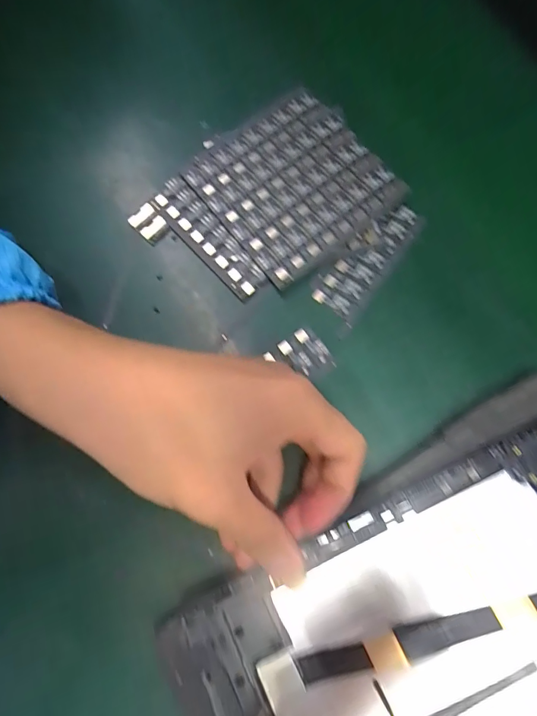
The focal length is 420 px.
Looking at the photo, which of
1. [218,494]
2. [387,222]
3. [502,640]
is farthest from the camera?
[387,222]

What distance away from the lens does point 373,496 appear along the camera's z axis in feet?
0.71

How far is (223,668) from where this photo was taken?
196 millimetres

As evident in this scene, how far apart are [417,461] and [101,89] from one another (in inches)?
29.23

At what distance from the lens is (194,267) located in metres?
0.27

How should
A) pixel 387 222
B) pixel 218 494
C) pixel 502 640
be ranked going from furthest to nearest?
pixel 387 222 > pixel 502 640 > pixel 218 494

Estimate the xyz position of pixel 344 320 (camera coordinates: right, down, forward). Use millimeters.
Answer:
(46, -23, 253)

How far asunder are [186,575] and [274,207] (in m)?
0.22

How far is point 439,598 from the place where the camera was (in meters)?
0.20

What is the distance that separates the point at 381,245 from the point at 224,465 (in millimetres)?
171

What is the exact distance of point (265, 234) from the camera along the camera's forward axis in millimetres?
261

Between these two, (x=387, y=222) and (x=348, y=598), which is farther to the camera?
(x=387, y=222)

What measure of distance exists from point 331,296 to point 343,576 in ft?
0.50

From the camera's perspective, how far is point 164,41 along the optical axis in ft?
2.12

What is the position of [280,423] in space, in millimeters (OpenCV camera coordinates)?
(5, 27, 175)

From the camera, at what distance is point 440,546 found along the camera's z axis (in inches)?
8.18

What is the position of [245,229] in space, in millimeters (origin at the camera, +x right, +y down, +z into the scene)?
(-14, -80, 262)

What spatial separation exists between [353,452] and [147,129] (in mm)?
816

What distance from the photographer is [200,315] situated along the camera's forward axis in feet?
0.85

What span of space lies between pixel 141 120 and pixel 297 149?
630 millimetres

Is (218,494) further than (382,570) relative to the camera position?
No

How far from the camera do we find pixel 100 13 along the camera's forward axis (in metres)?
0.53

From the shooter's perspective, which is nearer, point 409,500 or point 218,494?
point 218,494
